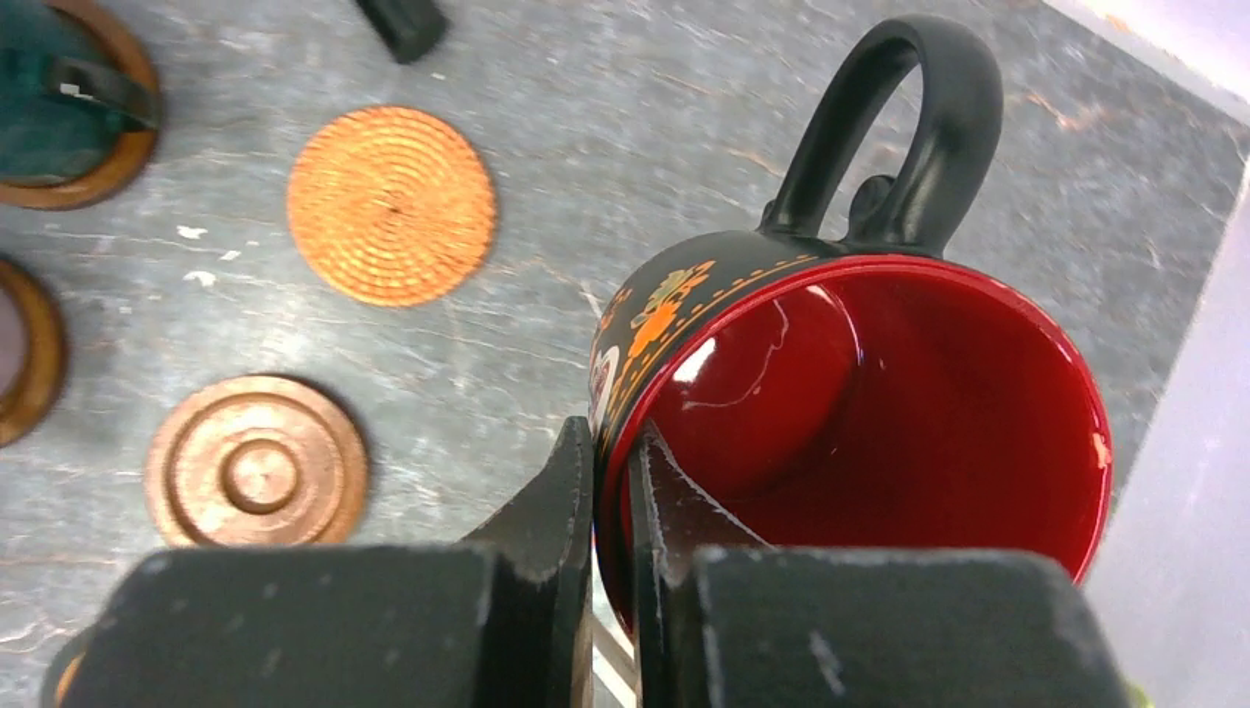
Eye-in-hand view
- The red-inside cup or the woven tan coaster @ (392, 205): which one is nearer the camera?
- The red-inside cup.
- What is the Euclidean distance between the woven tan coaster @ (392, 205) and the brown grooved coaster @ (258, 460)? (Unit: cm)
- 15.4 cm.
